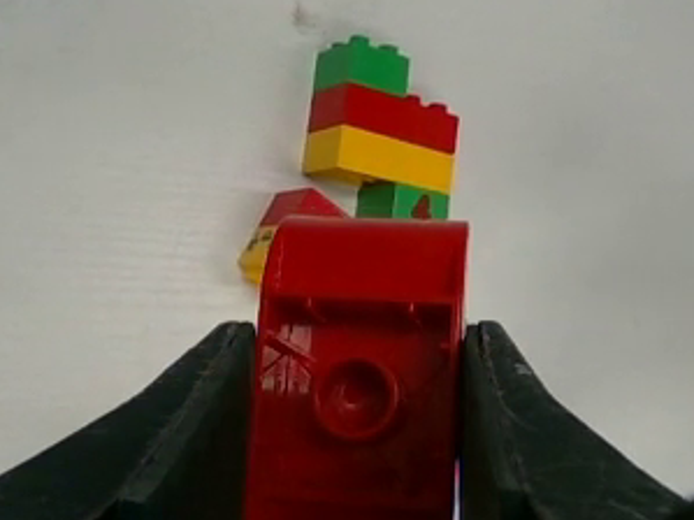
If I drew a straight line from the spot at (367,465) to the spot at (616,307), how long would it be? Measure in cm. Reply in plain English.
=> 42.3 cm
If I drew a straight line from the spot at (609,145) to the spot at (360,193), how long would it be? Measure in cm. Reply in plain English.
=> 18.3 cm
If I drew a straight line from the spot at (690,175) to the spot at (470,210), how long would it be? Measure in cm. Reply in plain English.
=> 18.5 cm
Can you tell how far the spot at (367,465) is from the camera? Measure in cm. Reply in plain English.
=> Its depth is about 13.5 cm.
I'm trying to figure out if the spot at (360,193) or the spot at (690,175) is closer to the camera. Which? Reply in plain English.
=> The spot at (360,193) is the nearer one.
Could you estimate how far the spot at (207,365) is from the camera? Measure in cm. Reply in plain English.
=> It's roughly 12.3 cm from the lens.
